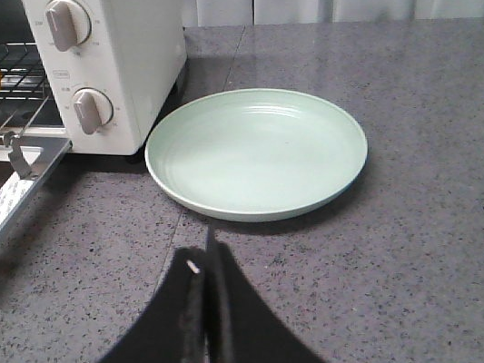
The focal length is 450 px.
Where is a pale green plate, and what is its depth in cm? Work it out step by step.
Location: (253, 154)
Endpoints: (145, 155), (366, 155)
Size in pixels = 366 - 145 = 221 px
Physical size ≈ 18.9 cm
Depth = focal length * physical size / size in pixels = 450 * 18.9 / 221 = 38.5 cm
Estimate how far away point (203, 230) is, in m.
0.359
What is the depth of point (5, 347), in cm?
29.3
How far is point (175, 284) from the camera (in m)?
0.091
